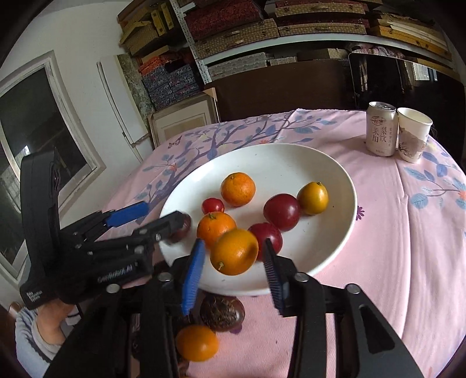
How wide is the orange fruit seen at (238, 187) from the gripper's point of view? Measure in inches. Somewhere near 1.7 in.
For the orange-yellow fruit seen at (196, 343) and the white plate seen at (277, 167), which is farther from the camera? The white plate is further.
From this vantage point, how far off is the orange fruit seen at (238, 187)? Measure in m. About 0.226 m from the camera.
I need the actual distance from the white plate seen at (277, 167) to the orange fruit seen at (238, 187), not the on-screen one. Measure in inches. It comes to 3.8 in.
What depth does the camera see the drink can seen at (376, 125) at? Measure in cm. Maybe 21.1 cm.
